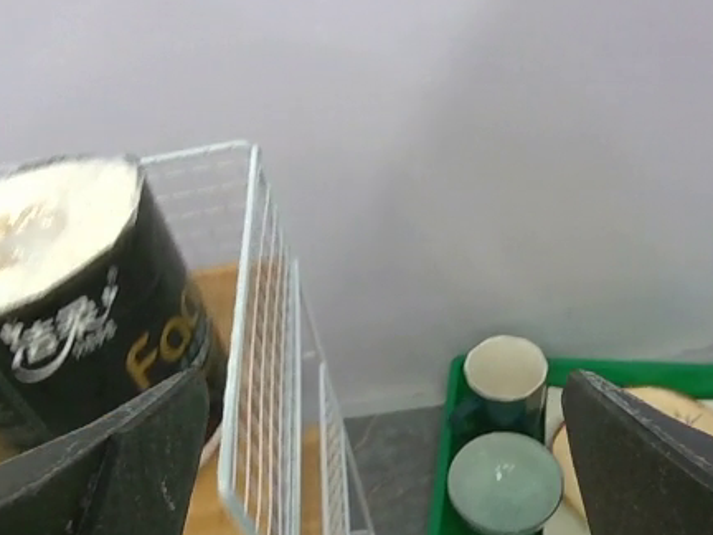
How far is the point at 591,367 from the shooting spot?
71.2cm

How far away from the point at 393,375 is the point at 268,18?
0.437 meters

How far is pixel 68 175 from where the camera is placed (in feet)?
0.823

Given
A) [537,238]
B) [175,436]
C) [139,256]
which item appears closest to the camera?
[175,436]

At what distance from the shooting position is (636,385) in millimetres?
702

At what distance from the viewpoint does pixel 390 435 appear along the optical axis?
755 millimetres

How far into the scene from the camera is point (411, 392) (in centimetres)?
79.6

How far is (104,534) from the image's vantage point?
0.321 feet

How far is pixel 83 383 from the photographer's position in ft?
0.694

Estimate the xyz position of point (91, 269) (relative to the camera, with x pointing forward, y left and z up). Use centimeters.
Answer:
(20.0, 8.0, -0.1)

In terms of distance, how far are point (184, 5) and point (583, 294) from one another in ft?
1.643

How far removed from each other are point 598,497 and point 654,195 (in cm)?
58.9

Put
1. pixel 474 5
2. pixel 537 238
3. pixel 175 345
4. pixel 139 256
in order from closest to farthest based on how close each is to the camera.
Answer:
pixel 139 256 → pixel 175 345 → pixel 474 5 → pixel 537 238

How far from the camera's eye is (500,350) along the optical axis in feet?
2.219

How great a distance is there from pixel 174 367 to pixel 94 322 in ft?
0.131

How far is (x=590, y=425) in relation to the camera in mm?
128

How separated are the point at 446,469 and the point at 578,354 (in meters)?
0.253

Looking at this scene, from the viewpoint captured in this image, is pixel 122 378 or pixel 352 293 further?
pixel 352 293

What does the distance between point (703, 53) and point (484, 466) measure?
43.5cm

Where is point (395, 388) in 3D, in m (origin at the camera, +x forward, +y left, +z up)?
(0.796, -0.049, -0.151)

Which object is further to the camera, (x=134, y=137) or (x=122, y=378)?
(x=134, y=137)

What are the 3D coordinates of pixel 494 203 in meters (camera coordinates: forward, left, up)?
(0.639, -0.137, 0.063)

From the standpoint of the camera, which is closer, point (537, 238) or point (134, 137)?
point (134, 137)
